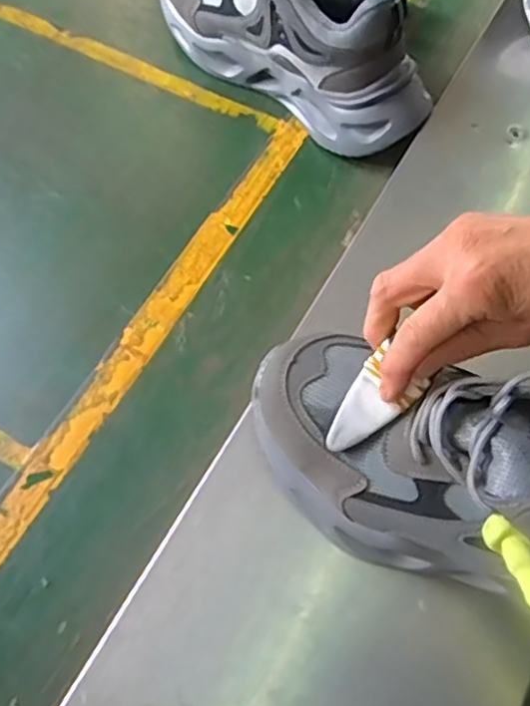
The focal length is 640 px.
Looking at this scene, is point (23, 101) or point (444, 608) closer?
point (444, 608)

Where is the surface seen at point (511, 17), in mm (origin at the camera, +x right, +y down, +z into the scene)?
(243, -326, 619)

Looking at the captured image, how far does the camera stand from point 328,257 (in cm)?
55.5

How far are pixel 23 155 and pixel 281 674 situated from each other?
50.8cm

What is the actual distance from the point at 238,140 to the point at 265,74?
0.231 ft

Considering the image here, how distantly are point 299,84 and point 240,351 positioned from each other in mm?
263

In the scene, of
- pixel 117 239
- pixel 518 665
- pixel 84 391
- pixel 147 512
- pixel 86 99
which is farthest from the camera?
pixel 86 99

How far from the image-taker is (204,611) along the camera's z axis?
39.9 cm

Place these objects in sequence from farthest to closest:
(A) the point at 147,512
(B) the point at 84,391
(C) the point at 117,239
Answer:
1. (C) the point at 117,239
2. (B) the point at 84,391
3. (A) the point at 147,512

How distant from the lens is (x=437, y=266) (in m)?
0.33

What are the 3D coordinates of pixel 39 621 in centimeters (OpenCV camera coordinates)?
(-14.7, 18.0, 43.9)

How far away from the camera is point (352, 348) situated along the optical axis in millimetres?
387

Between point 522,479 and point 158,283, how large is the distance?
0.35 meters

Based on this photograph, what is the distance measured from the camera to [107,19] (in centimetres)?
71.6

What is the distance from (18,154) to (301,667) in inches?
20.25

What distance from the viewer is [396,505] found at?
1.178ft

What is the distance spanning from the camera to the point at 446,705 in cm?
36.6

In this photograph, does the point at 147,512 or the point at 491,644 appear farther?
the point at 147,512

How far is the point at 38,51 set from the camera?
69.0cm

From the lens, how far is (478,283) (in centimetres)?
30.1

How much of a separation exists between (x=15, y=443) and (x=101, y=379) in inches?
3.03

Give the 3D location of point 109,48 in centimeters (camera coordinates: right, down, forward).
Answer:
(-15.7, -31.4, 69.5)

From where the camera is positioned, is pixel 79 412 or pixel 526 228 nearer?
pixel 526 228
